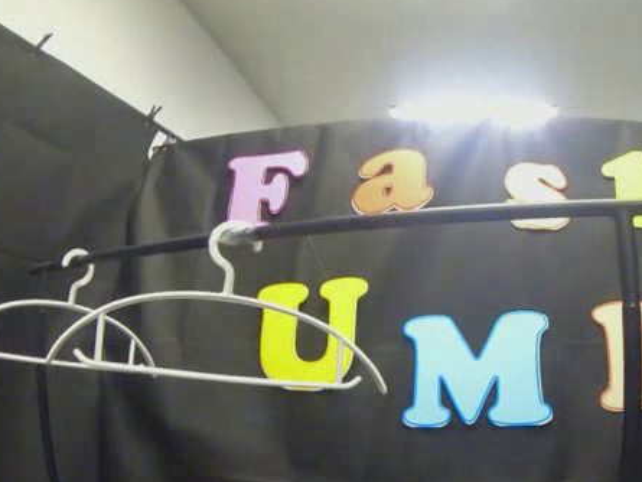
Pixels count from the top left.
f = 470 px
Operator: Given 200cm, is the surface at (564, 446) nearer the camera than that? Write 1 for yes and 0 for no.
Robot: 1
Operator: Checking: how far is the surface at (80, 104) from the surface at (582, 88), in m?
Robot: Looks like 2.80m.
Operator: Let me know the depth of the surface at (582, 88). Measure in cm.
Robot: That's 256cm.
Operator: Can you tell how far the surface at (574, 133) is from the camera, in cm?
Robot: Its depth is about 118cm.
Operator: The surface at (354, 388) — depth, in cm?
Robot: Roughly 103cm.
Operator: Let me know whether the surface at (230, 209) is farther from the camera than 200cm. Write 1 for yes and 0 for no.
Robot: 0
